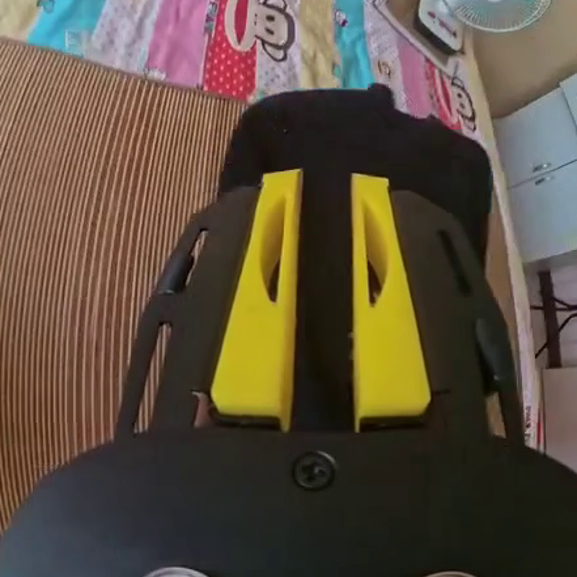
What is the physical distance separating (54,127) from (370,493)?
1.862ft

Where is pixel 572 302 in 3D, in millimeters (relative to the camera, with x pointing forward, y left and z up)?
(1667, -1535, -179)

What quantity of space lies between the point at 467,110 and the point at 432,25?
0.935 feet

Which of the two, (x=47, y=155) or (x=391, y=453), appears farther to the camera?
(x=47, y=155)

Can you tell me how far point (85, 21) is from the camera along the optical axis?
0.446 m

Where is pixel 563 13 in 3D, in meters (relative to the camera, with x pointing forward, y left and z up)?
(0.880, -1.084, 1.008)

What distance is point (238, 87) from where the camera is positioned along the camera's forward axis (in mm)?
571

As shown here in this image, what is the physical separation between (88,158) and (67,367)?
277mm

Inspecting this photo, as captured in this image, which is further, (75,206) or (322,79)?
(322,79)

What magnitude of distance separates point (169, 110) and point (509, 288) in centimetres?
84.7

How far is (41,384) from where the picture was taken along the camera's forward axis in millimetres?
408

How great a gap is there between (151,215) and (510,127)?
6.306 feet

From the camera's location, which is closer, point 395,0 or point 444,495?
point 444,495

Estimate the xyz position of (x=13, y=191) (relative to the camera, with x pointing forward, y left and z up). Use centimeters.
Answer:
(40.4, 36.7, 9.9)

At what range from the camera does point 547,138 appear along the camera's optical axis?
55.16 inches

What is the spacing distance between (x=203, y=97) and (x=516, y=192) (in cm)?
171.2

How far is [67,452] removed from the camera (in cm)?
40.9

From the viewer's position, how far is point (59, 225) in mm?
435

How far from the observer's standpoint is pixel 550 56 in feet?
3.742

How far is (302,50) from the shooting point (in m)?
0.641

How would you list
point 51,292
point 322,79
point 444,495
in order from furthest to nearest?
point 322,79
point 51,292
point 444,495

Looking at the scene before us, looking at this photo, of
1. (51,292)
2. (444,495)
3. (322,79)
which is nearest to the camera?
(444,495)

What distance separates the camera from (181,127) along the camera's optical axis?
519mm
